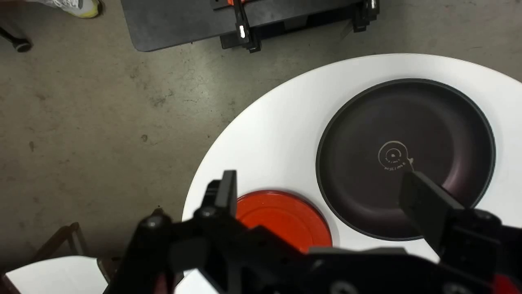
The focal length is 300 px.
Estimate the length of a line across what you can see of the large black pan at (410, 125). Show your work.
True size ≈ 30.8 cm
Edge pixels: (326, 202), (481, 112)
Apparent size = √((481 − 326)² + (202 − 112)²) = 179 px
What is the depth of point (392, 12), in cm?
121.4
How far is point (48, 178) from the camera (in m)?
1.642
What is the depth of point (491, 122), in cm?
56.9
